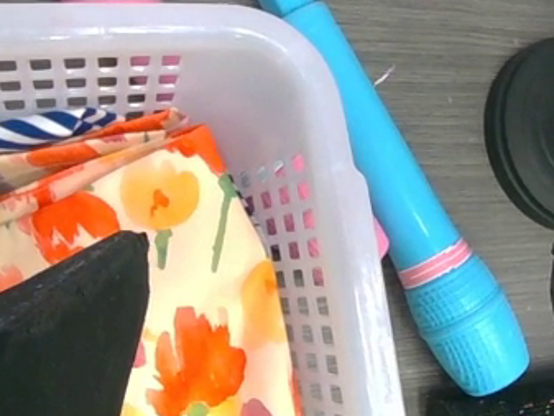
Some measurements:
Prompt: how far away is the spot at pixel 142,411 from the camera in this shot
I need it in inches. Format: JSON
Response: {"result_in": 9.9}

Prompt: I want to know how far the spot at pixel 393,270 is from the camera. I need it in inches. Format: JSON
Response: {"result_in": 14.0}

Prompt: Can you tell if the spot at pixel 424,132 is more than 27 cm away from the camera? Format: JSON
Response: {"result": true}

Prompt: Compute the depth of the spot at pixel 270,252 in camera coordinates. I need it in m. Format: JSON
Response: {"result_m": 0.277}

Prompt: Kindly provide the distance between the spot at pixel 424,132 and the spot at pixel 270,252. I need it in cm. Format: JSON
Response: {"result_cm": 13.3}

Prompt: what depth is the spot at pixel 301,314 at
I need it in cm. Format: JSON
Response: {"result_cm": 26.4}

